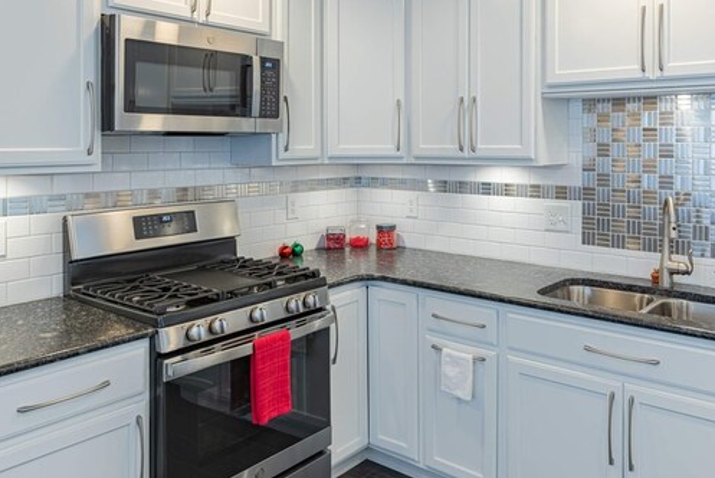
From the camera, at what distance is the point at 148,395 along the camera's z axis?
211cm

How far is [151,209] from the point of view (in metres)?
2.73

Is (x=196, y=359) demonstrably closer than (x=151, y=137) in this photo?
Yes

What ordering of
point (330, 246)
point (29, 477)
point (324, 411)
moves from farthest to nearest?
point (330, 246) > point (324, 411) > point (29, 477)

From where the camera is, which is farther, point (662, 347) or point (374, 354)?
point (374, 354)

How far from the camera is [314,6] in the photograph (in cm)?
307

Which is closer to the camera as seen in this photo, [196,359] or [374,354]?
[196,359]

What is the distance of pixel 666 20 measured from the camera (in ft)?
7.52

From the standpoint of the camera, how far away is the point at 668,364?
208cm

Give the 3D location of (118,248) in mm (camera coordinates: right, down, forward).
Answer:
(-913, 35, 2612)

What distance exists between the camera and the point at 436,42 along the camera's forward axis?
9.92 ft

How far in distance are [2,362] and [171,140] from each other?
4.34ft

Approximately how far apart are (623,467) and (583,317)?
1.70ft

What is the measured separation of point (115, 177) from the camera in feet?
8.84

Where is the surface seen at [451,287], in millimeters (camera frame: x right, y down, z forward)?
(373, 192, 2640)

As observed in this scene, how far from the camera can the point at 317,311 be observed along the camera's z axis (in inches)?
104

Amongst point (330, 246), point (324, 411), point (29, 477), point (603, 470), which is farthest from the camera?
point (330, 246)

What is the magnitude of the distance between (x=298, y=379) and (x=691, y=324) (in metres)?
1.41

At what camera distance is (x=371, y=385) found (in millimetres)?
2996

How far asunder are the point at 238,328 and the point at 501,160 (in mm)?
1327

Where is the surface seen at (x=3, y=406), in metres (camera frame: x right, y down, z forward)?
(-0.92, 0.43, 1.79)

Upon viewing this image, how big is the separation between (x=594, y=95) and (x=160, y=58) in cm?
166

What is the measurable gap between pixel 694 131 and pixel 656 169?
20 centimetres
